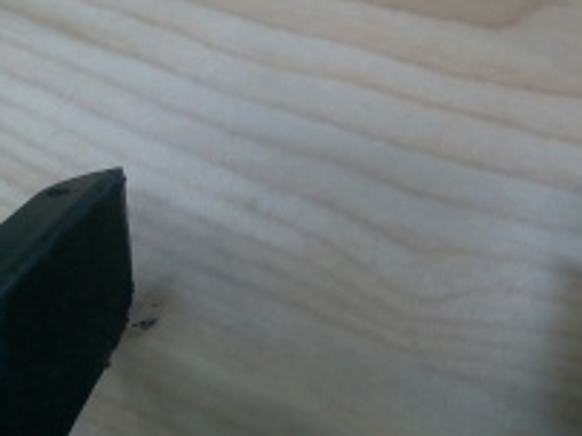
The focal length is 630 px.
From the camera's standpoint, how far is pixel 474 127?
11.8cm

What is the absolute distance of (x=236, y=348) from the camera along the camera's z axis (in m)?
0.103

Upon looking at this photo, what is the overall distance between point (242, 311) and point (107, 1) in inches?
2.99

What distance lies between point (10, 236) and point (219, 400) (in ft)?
0.142

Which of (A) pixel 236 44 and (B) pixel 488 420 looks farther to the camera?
(A) pixel 236 44

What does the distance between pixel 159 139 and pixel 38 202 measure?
1.65 inches

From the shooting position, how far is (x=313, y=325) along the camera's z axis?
10.4 cm

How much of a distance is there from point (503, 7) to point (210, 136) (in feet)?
0.227

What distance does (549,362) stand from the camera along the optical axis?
0.100 meters

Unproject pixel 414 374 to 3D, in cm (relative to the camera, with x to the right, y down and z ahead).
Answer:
(2.0, 2.5, 10.0)

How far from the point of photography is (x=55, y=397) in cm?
7.3

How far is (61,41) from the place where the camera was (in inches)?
5.12

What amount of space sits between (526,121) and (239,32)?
6.1 cm

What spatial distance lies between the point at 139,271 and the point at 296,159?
0.035 meters

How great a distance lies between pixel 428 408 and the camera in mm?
98

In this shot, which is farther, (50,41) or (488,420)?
(50,41)

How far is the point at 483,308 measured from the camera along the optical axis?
0.104 m

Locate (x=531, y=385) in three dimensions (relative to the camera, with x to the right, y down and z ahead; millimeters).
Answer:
(38, 26, 99)

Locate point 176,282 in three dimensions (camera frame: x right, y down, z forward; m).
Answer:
(-0.019, 0.011, 0.108)

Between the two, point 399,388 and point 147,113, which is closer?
point 399,388

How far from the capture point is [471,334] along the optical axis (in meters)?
0.102
